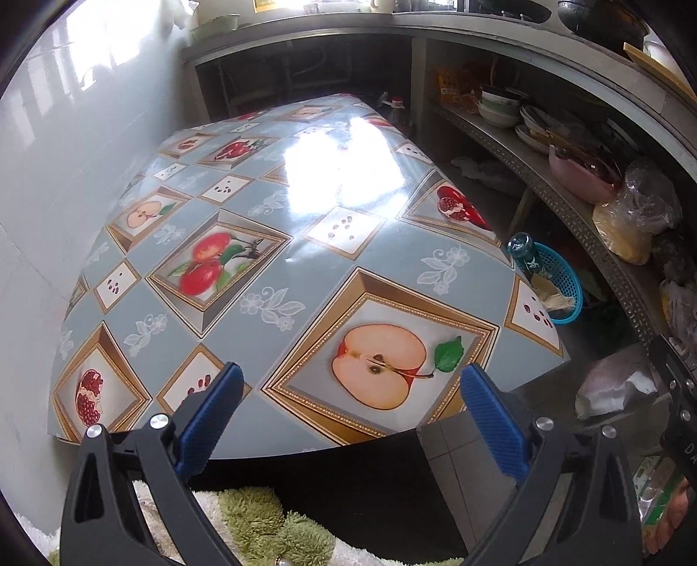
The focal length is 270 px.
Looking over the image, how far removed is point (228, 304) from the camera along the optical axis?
22.4cm

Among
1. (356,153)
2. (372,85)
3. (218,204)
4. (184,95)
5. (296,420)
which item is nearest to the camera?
(296,420)

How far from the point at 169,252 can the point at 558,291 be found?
0.83m

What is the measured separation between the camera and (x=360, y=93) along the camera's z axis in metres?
1.13

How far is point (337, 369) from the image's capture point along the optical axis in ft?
0.61

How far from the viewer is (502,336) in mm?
185

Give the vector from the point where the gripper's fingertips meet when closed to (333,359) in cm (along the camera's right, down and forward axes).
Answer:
(-1.1, 1.4, 6.1)

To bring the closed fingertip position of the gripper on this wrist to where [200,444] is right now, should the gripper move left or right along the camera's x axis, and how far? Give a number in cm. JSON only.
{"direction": "left", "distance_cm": 4.9}

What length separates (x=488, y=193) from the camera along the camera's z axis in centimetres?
103.1

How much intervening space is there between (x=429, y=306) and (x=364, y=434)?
0.366 feet

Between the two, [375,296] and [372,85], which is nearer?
[375,296]

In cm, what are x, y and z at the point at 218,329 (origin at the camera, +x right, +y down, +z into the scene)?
(-11.2, 3.1, 21.0)

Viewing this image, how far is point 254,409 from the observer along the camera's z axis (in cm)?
17.1

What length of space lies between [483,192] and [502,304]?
41.92 inches

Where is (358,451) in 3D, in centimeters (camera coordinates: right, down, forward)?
(0.8, 12.6, 18.7)

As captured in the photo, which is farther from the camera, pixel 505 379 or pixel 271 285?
pixel 271 285

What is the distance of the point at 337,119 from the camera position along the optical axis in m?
0.46

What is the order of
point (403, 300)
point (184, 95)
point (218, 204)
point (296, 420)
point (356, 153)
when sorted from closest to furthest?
point (296, 420) < point (403, 300) < point (218, 204) < point (356, 153) < point (184, 95)

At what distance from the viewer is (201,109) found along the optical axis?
882 millimetres

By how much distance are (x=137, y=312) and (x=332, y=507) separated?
266 millimetres

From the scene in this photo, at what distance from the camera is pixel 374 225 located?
0.27 metres

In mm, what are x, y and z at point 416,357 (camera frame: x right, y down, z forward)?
(49, 47, 188)

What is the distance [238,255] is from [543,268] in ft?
2.19

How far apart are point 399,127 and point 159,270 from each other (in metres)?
1.15

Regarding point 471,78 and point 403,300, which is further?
point 471,78

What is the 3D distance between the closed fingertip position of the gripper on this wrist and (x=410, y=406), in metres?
0.07

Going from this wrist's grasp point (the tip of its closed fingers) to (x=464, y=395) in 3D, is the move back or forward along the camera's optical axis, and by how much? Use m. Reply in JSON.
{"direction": "back", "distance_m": 0.025}
